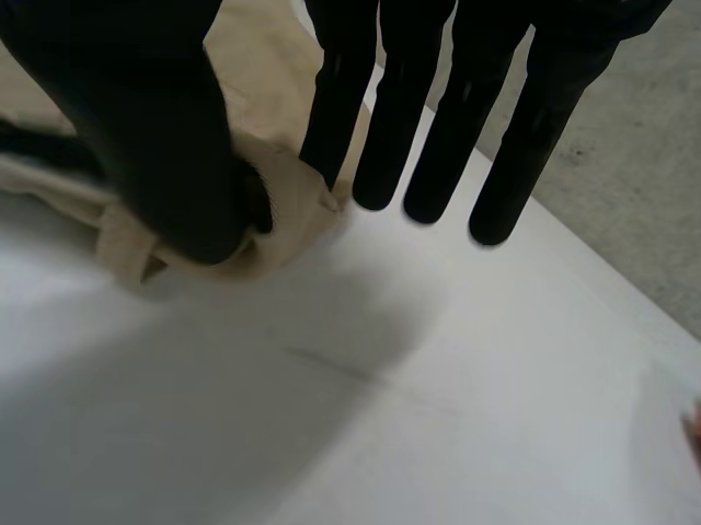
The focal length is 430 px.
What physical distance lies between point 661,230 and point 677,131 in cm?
11.4

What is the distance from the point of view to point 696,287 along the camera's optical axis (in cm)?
50.9

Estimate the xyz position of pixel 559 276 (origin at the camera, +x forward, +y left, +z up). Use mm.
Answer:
(382, -189, -15)

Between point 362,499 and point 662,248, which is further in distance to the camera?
point 662,248

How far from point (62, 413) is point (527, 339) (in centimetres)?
23.6

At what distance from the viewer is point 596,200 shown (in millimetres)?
545

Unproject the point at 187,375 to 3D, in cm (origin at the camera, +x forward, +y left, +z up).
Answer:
(12.6, 4.7, -3.4)

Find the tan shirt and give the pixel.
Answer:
(286, 209)

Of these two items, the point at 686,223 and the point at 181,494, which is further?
the point at 686,223

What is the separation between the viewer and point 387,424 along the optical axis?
15.3 cm

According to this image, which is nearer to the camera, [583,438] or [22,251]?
[22,251]

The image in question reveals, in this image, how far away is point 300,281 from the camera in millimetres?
184

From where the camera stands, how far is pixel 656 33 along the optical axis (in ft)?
1.57

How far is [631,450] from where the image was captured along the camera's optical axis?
9.15 inches

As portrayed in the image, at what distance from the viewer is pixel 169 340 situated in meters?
0.13

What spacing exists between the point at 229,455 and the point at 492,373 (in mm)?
141

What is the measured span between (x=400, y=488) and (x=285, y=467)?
4.0 centimetres

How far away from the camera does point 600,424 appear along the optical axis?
0.23 metres
